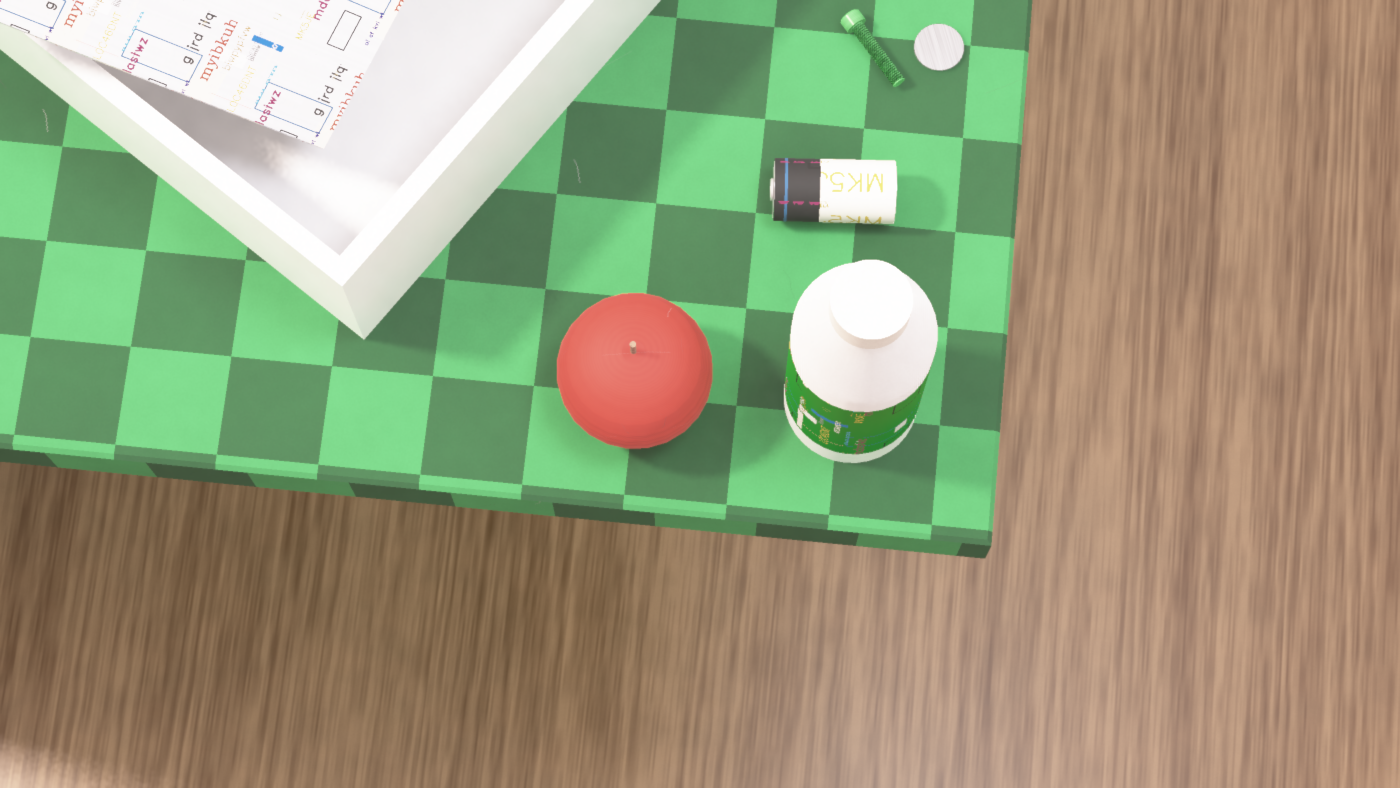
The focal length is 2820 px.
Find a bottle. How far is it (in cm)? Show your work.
Pixel: (858, 360)
Edge pixels: (789, 348), (928, 373)
Apparent size = √((928 − 789)² + (373 − 348)²) = 141 px
True size ≈ 5.3 cm
Distance = focal length × true size ÷ apparent size = 2820 × 5.3 ÷ 141 = 106.0 cm
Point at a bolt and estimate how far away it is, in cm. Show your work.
Pixel: (871, 45)
Edge pixels: (847, 13), (900, 83)
Apparent size = √((900 − 847)² + (83 − 13)²) = 88 px
True size ≈ 3.7 cm
Distance = focal length × true size ÷ apparent size = 2820 × 3.7 ÷ 88 = 118.6 cm
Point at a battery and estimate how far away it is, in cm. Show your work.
Pixel: (834, 190)
Edge pixels: (770, 189), (896, 192)
Apparent size = √((896 − 770)² + (192 − 189)²) = 126 px
True size ≈ 5.1 cm
Distance = focal length × true size ÷ apparent size = 2820 × 5.1 ÷ 126 = 114.1 cm
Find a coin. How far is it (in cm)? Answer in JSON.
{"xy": [938, 47], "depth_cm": 119.0}
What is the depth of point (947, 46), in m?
1.190
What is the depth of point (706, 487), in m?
1.143
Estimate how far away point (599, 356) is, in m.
1.100
